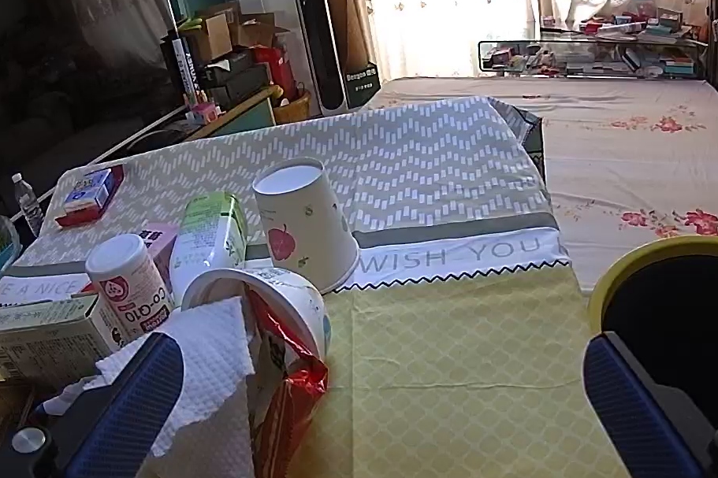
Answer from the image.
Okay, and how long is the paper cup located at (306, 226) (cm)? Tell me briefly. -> 9.7 centimeters or so.
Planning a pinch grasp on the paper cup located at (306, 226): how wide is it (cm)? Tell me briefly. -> Something like 5.7 centimeters.
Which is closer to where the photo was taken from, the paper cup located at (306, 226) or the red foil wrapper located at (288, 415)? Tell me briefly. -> The closer one is the red foil wrapper.
